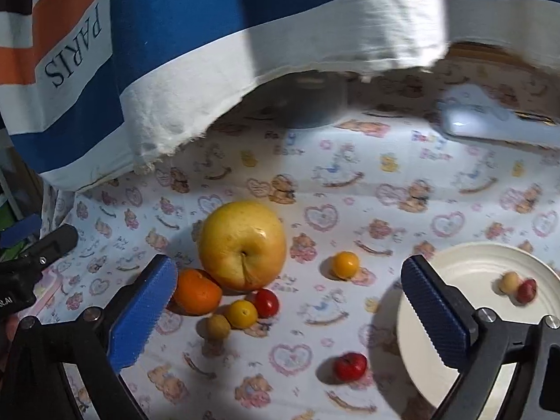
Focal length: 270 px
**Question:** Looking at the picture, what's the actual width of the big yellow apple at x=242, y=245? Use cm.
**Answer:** From the image, the width of the big yellow apple at x=242, y=245 is estimated at 8.4 cm.

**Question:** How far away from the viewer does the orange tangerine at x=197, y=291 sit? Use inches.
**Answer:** The distance from the camera to the orange tangerine at x=197, y=291 is 8.9 in.

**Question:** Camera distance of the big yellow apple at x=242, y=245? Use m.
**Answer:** The big yellow apple at x=242, y=245 lies at roughly 0.235 m from the camera.

